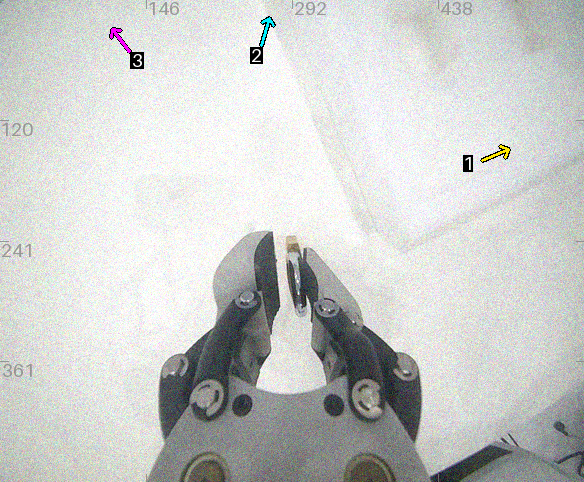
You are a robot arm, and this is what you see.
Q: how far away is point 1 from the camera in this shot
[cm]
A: The camera is 13.4 cm from point 1.
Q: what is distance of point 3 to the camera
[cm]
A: It's about 13.0 cm away.
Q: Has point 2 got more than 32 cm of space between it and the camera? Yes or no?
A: no
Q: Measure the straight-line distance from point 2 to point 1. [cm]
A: About 18.3 cm apart.
